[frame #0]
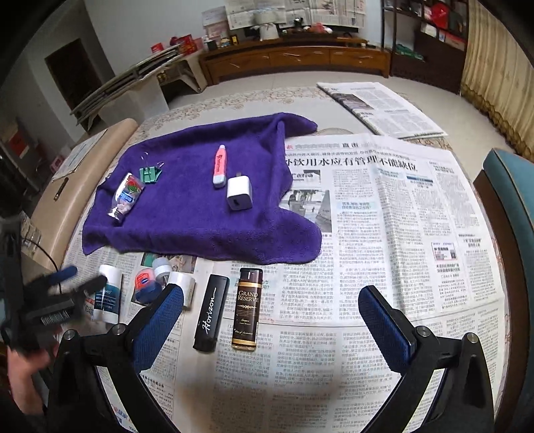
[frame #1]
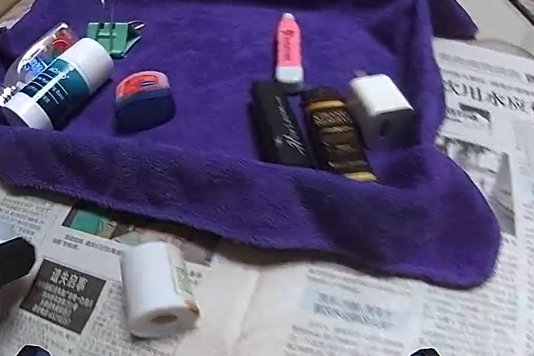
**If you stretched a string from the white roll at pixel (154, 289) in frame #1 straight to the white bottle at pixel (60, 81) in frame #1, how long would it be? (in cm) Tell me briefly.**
~15.6cm

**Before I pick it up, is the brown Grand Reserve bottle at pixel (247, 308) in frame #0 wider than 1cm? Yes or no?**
yes

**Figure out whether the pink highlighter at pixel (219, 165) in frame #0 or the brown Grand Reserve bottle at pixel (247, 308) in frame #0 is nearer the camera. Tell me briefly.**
The brown Grand Reserve bottle.

